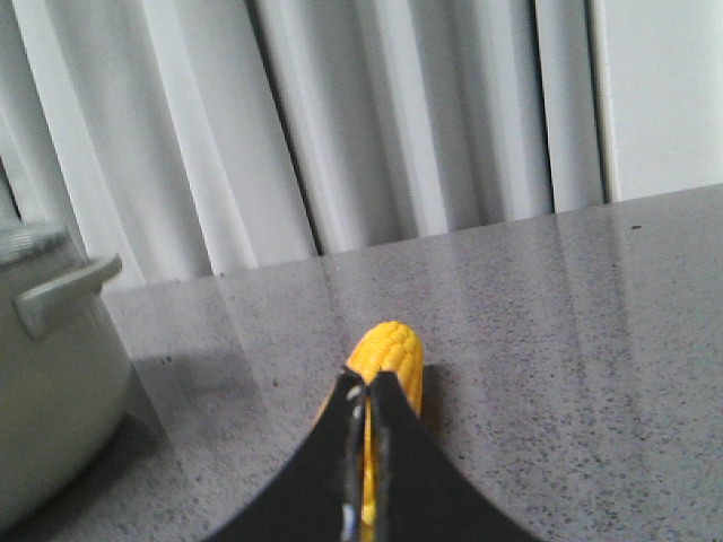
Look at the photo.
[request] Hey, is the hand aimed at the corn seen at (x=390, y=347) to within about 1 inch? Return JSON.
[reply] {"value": false}
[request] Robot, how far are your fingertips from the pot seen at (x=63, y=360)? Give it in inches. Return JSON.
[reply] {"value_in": 10.5}
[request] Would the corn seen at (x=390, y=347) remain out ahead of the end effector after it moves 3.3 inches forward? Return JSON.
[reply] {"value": true}
